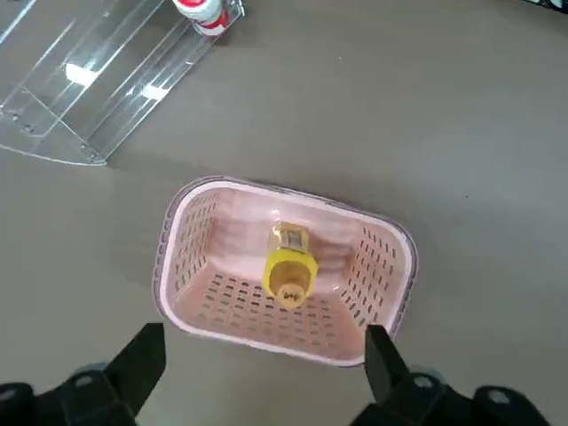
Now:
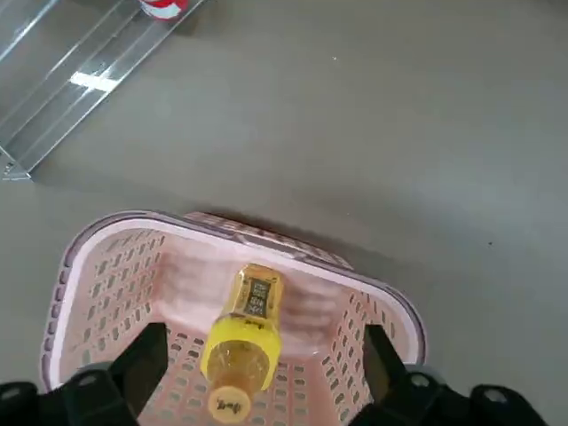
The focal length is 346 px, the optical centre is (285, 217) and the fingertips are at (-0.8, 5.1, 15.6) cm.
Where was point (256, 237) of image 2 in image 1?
[294, 191]
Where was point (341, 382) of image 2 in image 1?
[357, 303]
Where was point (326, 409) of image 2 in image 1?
[347, 323]
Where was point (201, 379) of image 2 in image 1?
[252, 305]
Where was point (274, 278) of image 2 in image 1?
[301, 230]
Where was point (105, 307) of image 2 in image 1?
[185, 251]
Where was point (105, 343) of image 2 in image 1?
[184, 278]
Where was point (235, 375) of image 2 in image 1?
[292, 277]
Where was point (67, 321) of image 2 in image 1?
[171, 255]
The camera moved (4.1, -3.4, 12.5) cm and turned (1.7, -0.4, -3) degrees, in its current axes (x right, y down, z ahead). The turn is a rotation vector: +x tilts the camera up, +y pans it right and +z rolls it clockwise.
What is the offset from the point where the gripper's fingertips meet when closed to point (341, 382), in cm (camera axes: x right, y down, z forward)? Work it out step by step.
Same point in image 1: (357, 303)
Lens distortion: small
Without the rotation = (357, 303) rotated by (-1.7, 0.4, 3) degrees = (355, 318)
Disparity in y = 318 - 382 = -64 px
Pixels from centre = 318 - 217 = 101 px
Depth = (focal length * move down - pixels from centre * move ahead) / disparity = (346 * (-3.4) - 101 * 12.5) / (-64) = (-1176.4 - 1262.5) / (-64) = -2438.9 / (-64) = 38.1 cm
Right of the camera = (x - centre x) * depth / focal length = (341 - 285) * 38.1 / 346 = 6.2 cm
Down from the camera = (y - centre y) * depth / focal length = (382 - 217) * 38.1 / 346 = 18.2 cm
Offset = (right, down, depth) - fingertips = (6.2, 18.2, 38.1) - (-0.8, 5.1, 15.6) = (7.0, 13.1, 22.5) cm
Between the fingers? no
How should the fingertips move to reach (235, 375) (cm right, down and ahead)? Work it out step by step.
Same point in image 1: (292, 277)
Lens distortion: small
Without the rotation = (292, 277) rotated by (-1.7, 0.4, 3) degrees = (291, 288)
Disparity in y = 288 - 375 = -87 px
Pixels from centre = 288 - 217 = 71 px
Depth = (focal length * move down - pixels from centre * move ahead) / disparity = (346 * (-3.4) - 71 * 12.5) / (-87) = (-1176.4 - 887.5) / (-87) = -2063.9 / (-87) = 23.7 cm
Right of the camera = (x - centre x) * depth / focal length = (235 - 285) * 23.7 / 346 = -3.4 cm
Down from the camera = (y - centre y) * depth / focal length = (375 - 217) * 23.7 / 346 = 10.8 cm
Offset = (right, down, depth) - fingertips = (-3.4, 10.8, 23.7) - (-0.8, 5.1, 15.6) = (-2.6, 5.7, 8.1) cm
Between the fingers? no
